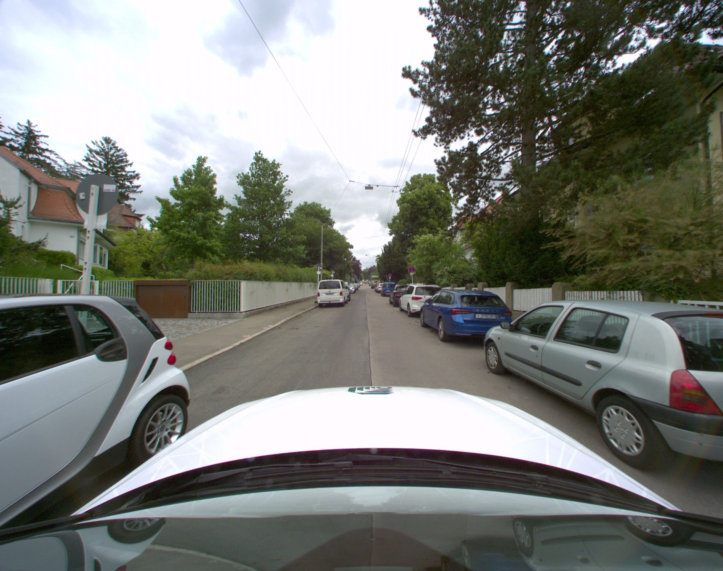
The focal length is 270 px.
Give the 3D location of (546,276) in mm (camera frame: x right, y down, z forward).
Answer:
(6794, -287, 10194)

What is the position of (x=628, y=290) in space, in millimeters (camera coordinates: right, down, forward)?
(6058, 164, 6271)

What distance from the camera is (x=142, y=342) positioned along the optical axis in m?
2.41

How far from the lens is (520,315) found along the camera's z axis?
4309 millimetres

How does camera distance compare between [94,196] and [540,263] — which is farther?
[540,263]

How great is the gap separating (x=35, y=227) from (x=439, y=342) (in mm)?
26552

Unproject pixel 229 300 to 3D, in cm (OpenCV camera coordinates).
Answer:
(-633, 74, 1248)

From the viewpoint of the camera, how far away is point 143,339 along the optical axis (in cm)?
242

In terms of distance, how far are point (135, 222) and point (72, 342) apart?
185 ft

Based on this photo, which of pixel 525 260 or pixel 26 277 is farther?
pixel 26 277

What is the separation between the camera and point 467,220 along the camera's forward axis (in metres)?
14.3

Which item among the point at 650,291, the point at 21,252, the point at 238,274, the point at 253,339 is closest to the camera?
the point at 650,291

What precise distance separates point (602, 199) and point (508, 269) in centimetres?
370

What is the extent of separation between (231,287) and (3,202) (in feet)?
40.5

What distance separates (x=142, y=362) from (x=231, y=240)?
25520 millimetres

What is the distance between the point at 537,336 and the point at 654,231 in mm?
4588

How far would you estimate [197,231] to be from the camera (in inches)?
612

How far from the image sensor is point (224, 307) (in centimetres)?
1233

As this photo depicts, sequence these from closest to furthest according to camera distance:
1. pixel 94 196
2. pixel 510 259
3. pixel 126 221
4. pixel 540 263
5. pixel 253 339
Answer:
pixel 94 196, pixel 253 339, pixel 540 263, pixel 510 259, pixel 126 221

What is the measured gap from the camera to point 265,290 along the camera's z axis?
15.3 m

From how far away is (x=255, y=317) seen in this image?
12394 millimetres

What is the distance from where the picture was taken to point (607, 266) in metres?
6.12

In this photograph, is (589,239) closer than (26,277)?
Yes
